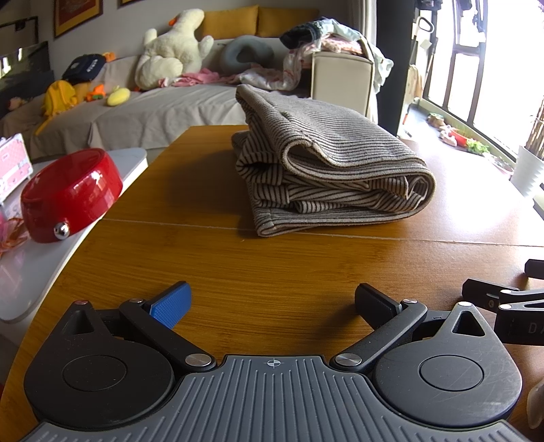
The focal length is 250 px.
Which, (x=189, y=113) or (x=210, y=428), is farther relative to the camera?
(x=189, y=113)

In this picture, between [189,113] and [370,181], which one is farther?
[189,113]

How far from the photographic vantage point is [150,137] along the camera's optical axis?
3.390 feet

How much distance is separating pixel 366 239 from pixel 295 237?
5.8 centimetres

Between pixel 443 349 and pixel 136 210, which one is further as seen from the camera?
pixel 136 210

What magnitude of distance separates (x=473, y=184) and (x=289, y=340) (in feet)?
1.124

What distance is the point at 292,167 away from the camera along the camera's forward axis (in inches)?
6.39

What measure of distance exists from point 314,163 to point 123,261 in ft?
0.531

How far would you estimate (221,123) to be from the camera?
38.30 inches

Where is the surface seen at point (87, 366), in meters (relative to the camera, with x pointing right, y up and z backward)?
(-0.052, -0.040, -0.049)

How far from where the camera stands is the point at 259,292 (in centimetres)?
15.9

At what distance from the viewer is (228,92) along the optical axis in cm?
98.8

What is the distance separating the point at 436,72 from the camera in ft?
8.802

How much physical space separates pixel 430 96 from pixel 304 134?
13.706 ft

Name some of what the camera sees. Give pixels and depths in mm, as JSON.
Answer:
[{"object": "cream box", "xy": [340, 81], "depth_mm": 839}, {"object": "sofa", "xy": [163, 105], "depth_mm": 976}, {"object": "red round container", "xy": [68, 194], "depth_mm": 335}, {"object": "wooden table", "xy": [238, 265], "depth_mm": 176}]

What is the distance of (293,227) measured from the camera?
0.201m

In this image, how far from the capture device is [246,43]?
1.183 metres

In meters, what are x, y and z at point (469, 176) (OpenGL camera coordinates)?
(0.301, 0.075, -0.302)
